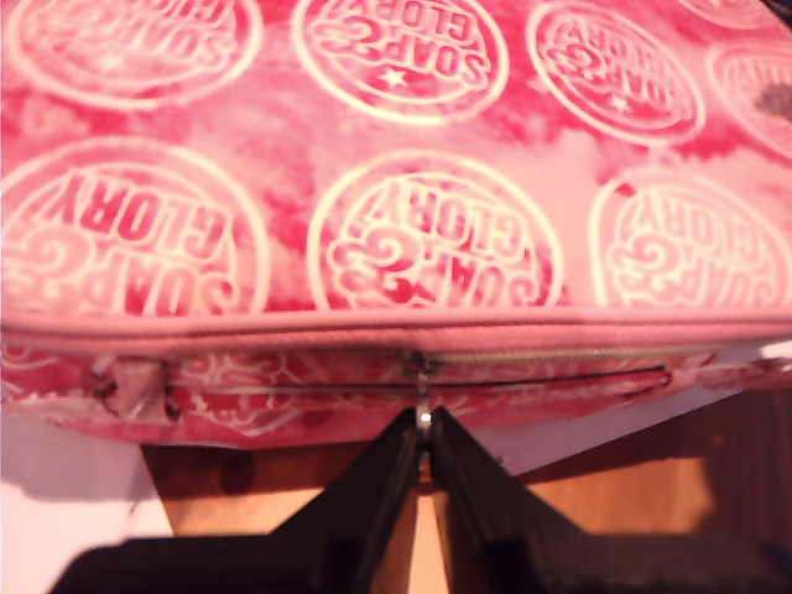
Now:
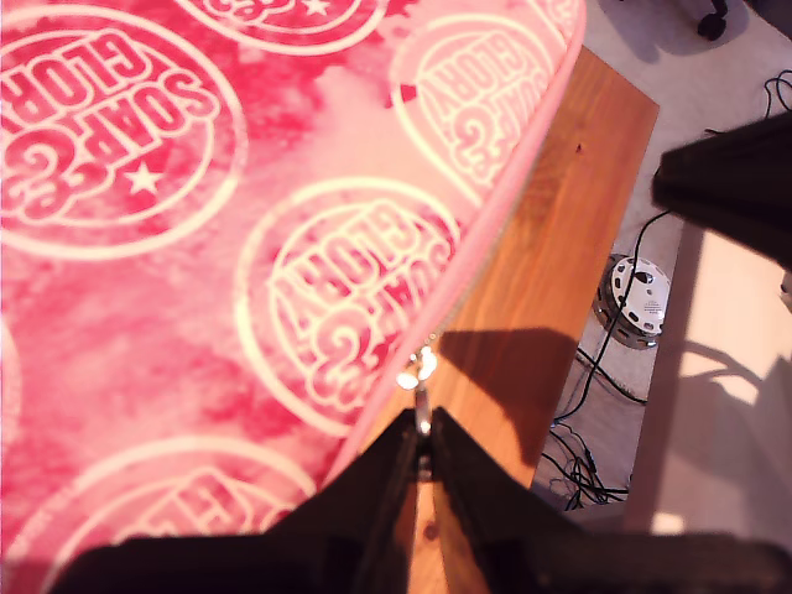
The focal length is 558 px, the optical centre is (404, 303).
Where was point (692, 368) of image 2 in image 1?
out of view
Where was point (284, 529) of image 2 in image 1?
on the gripper
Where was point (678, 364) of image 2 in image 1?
out of view
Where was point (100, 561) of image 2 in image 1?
on the gripper
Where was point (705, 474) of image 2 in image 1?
out of view
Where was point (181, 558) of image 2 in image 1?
on the gripper
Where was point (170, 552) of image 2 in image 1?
on the gripper
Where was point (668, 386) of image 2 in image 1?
out of view
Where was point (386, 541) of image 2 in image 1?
on the gripper
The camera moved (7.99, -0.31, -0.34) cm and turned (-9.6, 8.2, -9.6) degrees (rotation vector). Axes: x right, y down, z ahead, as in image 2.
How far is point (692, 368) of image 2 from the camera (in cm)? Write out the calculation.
In image 1: out of view, so can't triangulate
Depth by eye ≈ 28.8 cm
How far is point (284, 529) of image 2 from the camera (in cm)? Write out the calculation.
In image 1: it moves with the camera, so can't triangulate
Depth by eye ≈ 8.2 cm
